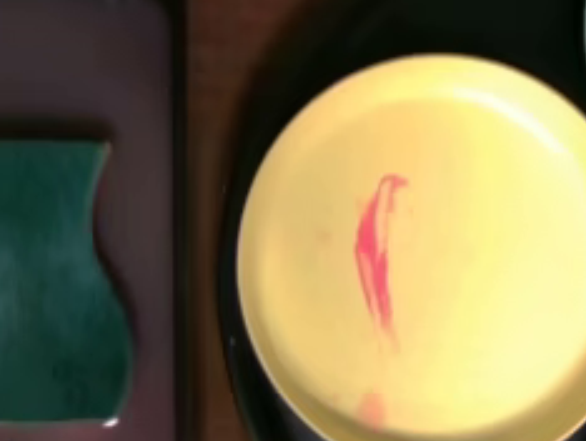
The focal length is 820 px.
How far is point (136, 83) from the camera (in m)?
0.367
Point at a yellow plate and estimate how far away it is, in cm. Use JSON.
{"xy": [442, 236], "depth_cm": 37.7}
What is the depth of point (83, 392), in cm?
32.4
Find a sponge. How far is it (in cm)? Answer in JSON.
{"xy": [13, 186], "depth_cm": 32.8}
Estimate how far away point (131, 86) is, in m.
0.367
